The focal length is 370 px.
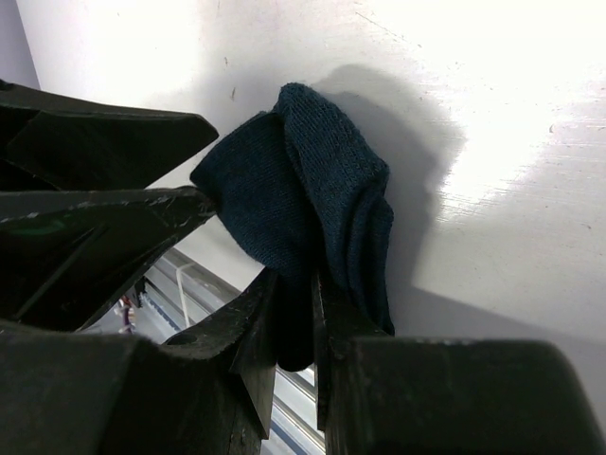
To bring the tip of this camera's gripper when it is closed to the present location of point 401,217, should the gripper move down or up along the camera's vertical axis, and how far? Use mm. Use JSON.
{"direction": "up", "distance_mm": 21}

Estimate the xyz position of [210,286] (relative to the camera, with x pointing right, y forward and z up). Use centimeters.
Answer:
(-6.8, 25.2, -4.1)

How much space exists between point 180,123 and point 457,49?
10.9 centimetres

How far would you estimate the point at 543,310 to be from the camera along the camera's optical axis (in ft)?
0.31

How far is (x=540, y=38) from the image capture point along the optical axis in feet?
0.26

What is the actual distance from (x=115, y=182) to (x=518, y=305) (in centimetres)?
16.7

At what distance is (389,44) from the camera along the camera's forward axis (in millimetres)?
106

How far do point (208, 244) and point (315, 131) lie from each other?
145 mm

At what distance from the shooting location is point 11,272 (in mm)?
125

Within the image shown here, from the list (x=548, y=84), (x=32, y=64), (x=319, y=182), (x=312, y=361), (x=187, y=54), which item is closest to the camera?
(x=548, y=84)

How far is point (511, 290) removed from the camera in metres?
0.10

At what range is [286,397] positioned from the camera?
0.21 meters

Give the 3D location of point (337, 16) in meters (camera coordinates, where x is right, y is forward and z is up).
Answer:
(0.008, 0.117, 0.066)

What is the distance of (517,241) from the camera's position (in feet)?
0.31

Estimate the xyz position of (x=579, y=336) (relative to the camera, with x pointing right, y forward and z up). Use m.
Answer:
(0.065, 0.089, -0.027)

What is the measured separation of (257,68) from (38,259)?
108mm

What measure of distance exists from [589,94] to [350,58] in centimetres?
6.6

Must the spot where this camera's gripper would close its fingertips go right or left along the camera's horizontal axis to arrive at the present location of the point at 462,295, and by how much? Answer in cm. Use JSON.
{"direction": "right", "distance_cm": 5.0}

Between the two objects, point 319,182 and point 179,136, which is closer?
point 319,182

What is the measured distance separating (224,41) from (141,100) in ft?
0.41

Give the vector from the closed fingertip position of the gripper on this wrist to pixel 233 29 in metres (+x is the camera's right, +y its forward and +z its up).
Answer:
(-0.028, 0.010, 0.103)

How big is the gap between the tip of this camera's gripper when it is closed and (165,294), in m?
0.23

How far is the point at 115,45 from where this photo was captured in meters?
0.27

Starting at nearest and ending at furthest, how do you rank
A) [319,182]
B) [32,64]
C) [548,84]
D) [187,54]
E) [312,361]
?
[548,84] < [319,182] < [312,361] < [187,54] < [32,64]

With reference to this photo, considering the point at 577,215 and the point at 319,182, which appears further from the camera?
the point at 319,182

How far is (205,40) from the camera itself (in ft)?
0.58

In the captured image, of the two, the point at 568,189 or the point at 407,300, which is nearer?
the point at 568,189
